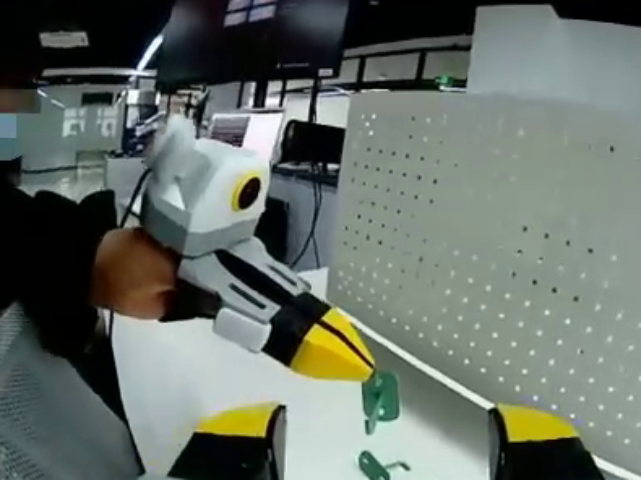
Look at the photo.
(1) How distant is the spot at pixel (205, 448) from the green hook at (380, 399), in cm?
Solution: 14.4 centimeters.
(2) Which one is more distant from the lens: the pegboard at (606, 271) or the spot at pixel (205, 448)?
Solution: The pegboard at (606, 271).
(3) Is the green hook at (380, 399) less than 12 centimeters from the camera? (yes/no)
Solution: No.
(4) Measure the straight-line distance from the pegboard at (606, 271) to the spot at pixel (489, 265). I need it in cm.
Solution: 13.5 centimeters.
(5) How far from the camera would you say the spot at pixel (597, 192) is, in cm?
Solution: 24.1 centimeters.
